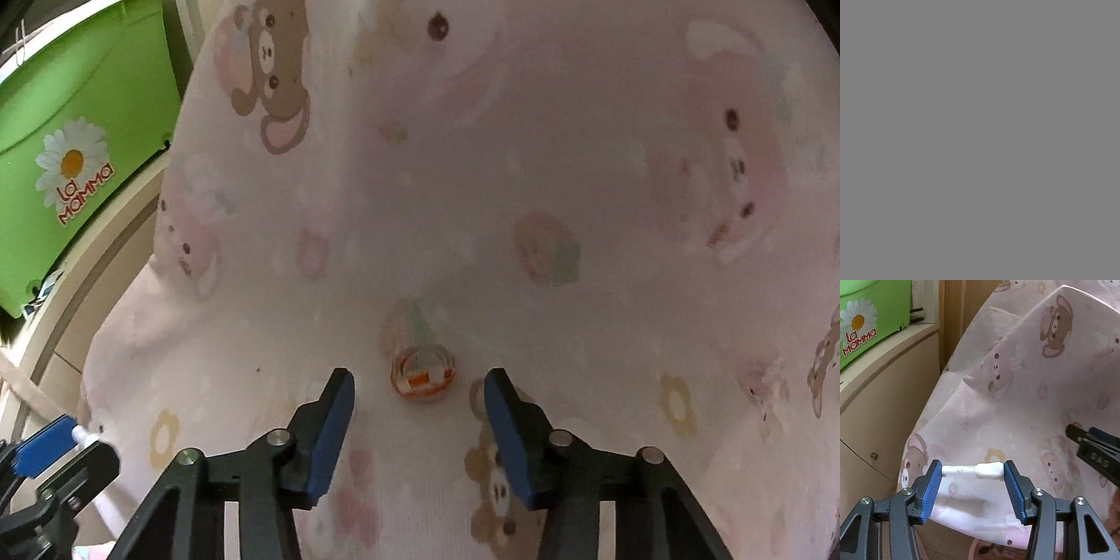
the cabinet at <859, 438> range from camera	25 cm
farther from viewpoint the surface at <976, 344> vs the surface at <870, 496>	the surface at <870, 496>
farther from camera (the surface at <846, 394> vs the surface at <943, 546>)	the surface at <943, 546>
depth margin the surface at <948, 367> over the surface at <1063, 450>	7 cm
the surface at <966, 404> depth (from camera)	18 cm
